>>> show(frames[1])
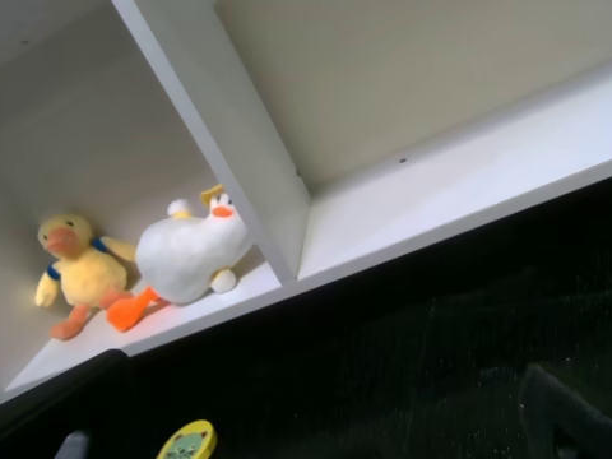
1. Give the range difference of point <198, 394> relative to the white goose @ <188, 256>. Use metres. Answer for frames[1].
about 0.057 m
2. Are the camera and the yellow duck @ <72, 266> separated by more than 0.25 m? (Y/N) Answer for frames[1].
Y
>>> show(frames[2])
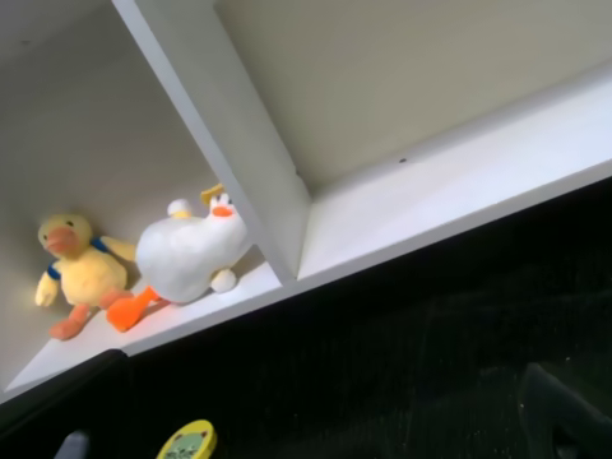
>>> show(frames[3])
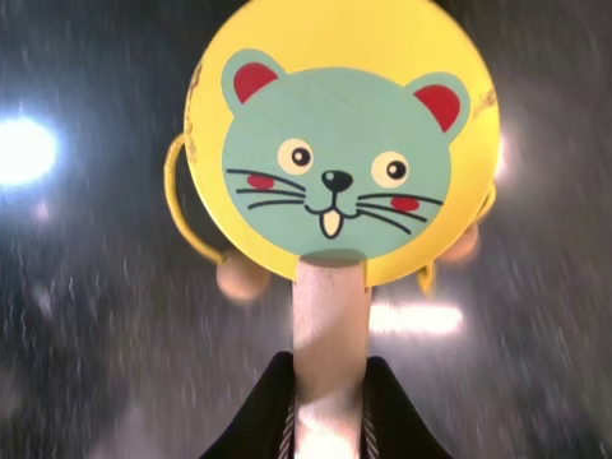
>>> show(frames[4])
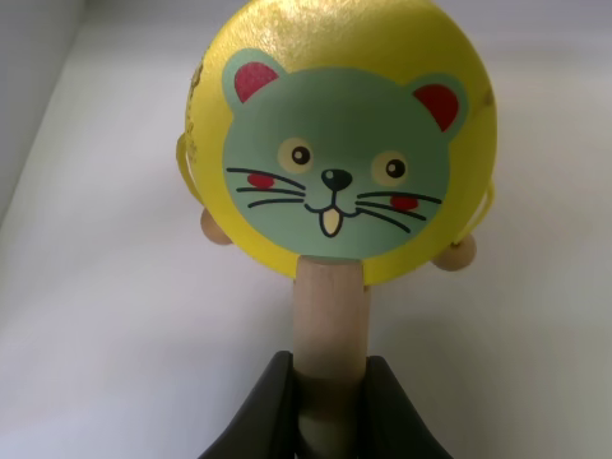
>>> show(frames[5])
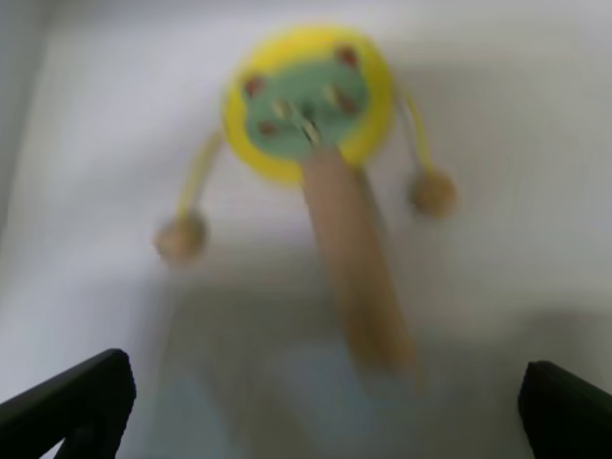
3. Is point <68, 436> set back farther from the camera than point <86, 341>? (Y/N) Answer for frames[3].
Y
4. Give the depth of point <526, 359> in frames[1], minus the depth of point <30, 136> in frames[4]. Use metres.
0.113 m
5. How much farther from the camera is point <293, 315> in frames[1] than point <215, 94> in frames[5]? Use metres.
0.306 m
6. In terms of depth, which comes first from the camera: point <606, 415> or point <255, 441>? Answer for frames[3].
point <255, 441>
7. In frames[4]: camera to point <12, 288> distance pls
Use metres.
about 0.142 m
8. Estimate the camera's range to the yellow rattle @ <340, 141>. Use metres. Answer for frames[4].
about 0.073 m
